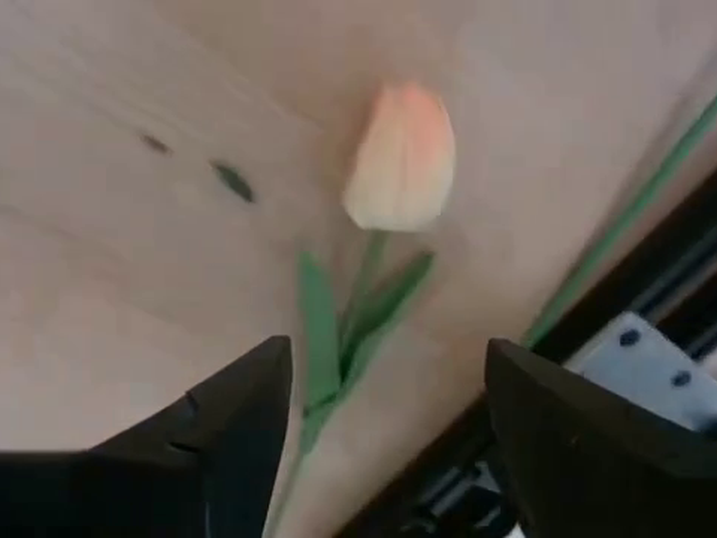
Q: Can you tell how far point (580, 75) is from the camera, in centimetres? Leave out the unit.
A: 17.3
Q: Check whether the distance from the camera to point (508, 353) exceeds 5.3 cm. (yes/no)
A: yes
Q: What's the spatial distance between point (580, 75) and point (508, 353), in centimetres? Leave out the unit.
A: 12.5
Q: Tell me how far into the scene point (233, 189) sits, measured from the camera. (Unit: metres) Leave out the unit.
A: 0.164
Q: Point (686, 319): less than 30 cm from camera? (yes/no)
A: yes
